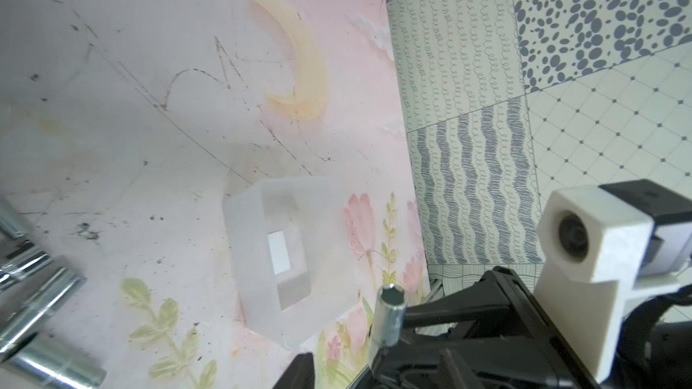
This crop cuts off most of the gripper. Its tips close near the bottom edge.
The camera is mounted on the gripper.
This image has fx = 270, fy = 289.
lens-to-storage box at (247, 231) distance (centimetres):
24.6
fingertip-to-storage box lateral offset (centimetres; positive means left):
11.8
